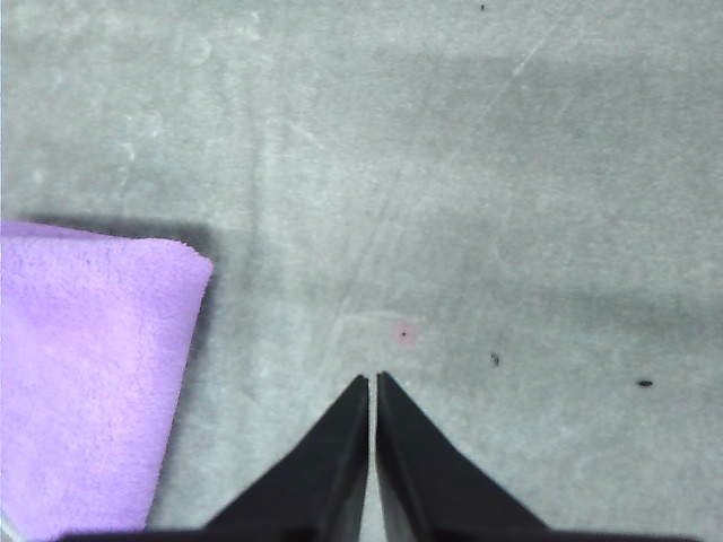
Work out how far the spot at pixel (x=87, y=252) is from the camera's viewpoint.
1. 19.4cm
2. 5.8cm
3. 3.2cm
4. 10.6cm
1. 19.4cm
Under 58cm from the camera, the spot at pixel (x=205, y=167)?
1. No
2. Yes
2. Yes
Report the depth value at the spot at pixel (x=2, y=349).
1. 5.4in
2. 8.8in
2. 8.8in
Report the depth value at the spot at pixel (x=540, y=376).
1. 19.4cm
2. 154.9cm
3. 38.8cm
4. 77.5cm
1. 19.4cm
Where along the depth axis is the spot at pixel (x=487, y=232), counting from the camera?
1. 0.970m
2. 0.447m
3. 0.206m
3. 0.206m
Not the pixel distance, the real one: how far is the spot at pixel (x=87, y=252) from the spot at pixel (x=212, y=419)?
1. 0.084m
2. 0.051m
1. 0.084m
